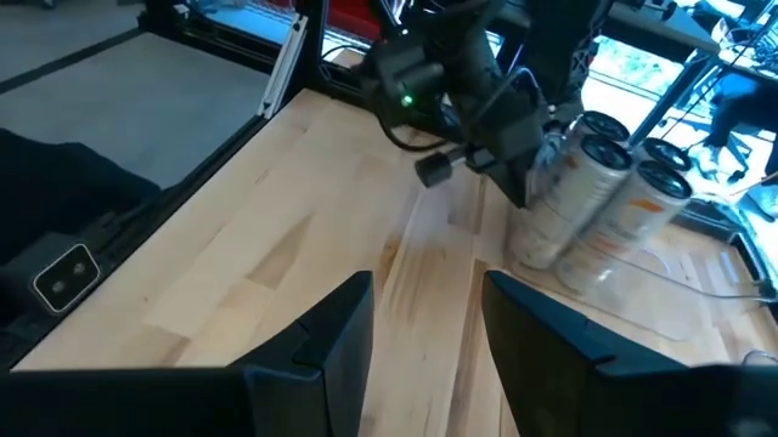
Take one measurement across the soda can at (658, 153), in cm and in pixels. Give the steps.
Physical size ~ 6.1 cm
Edges: (636, 147), (692, 163)
Size in pixels = sqrt((692 - 636)**2 + (163 - 147)**2) = 58 px
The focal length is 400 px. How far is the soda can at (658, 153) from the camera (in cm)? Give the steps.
Distance from the camera = focal length * physical size / size in pixels = 400 * 6.1 / 58 = 42.1 cm
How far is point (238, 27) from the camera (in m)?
0.66
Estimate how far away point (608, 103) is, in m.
3.09
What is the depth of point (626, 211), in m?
0.38
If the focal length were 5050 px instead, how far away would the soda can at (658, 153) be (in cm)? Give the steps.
Distance from the camera = focal length * physical size / size in pixels = 5050 * 6.1 / 58 = 531.1 cm
